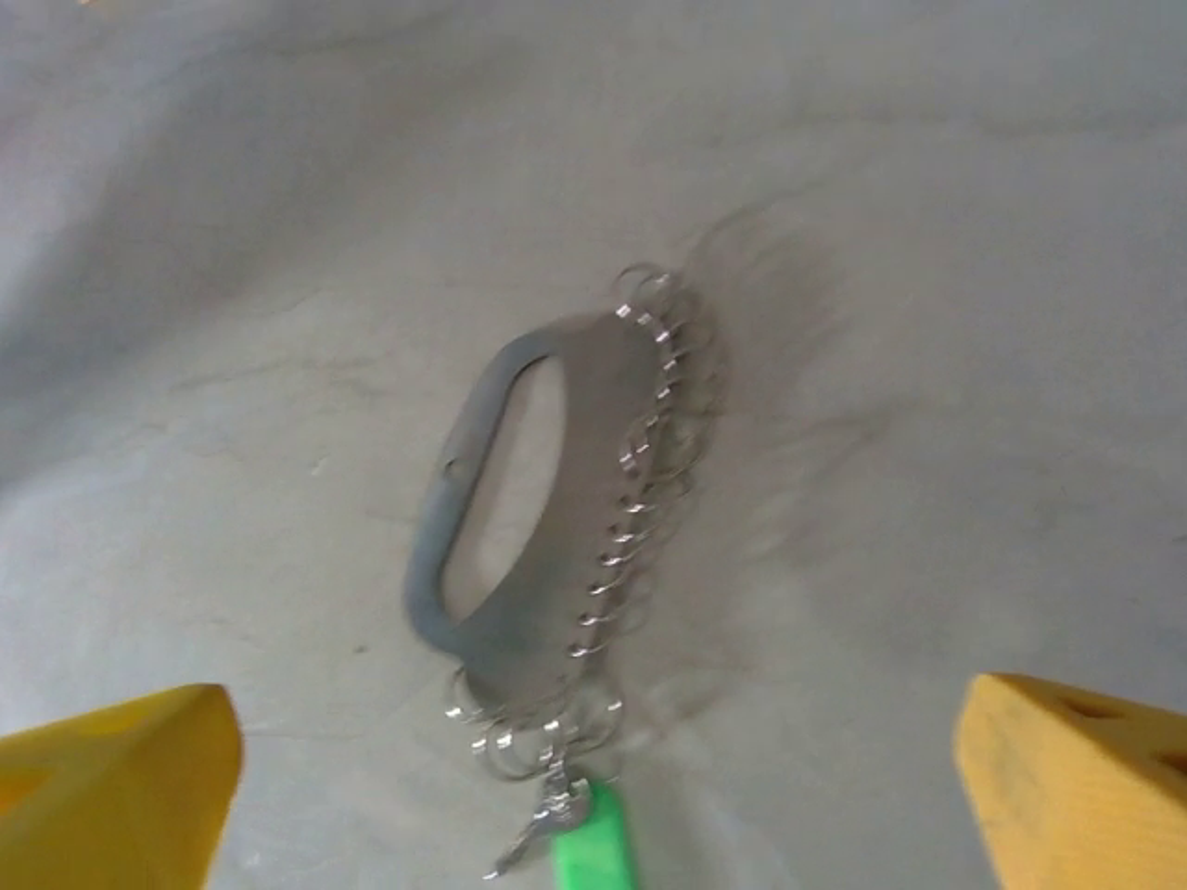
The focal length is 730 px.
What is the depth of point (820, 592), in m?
0.225
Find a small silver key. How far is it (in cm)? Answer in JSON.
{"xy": [529, 839], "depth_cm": 22.7}
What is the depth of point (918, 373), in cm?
23.7
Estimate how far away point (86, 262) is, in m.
0.375
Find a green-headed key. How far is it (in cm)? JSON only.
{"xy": [599, 848], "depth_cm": 21.8}
